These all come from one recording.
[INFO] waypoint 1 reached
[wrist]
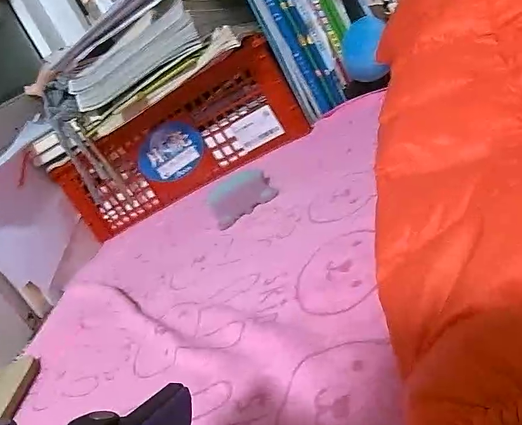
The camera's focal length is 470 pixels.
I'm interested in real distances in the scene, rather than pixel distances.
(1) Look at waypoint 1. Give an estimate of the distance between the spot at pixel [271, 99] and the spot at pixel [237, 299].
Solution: About 0.338 meters
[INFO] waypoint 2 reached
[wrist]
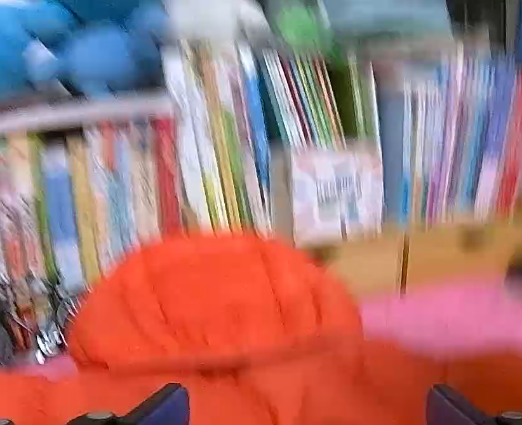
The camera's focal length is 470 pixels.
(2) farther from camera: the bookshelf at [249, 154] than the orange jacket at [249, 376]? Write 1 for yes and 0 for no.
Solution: 1
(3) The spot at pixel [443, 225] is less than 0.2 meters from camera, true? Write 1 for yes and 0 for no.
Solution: 0
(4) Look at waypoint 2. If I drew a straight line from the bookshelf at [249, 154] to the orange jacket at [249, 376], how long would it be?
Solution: About 0.269 meters
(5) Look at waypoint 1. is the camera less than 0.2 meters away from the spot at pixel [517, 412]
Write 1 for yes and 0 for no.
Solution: 1
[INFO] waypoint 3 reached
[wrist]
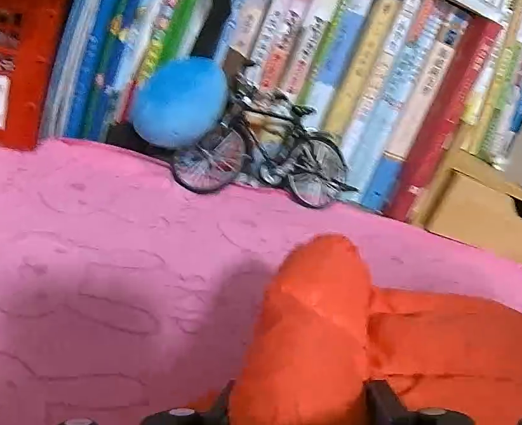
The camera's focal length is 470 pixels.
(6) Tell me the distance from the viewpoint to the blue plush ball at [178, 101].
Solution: About 0.335 meters
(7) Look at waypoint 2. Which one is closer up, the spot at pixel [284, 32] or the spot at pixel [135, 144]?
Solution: The spot at pixel [135, 144]
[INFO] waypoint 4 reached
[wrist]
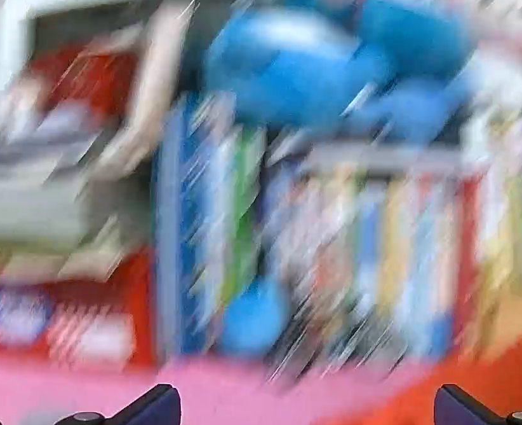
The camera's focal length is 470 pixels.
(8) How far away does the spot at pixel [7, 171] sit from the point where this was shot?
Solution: About 0.453 meters
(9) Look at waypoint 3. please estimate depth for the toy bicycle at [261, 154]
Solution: About 0.412 meters
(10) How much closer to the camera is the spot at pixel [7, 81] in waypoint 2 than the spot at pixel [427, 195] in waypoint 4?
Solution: 0.104 meters
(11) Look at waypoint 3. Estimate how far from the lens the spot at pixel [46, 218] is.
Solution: About 0.277 meters
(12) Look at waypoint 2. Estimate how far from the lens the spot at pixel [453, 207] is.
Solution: About 0.574 meters
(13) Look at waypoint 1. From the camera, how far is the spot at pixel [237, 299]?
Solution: About 0.293 meters
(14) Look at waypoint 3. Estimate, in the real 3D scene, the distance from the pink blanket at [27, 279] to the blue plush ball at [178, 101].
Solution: About 0.169 meters
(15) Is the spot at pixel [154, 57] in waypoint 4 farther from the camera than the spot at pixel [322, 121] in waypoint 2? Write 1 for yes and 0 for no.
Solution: 0
